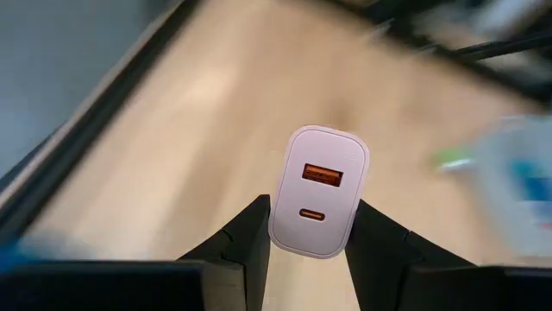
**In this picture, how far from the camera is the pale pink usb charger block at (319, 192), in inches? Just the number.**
3.6

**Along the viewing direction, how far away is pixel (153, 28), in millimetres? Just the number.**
419

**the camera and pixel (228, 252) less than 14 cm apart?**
yes

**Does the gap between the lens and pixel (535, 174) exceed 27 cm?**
yes

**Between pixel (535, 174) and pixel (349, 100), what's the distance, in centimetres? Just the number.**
31.6

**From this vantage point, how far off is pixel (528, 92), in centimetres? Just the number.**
63.0

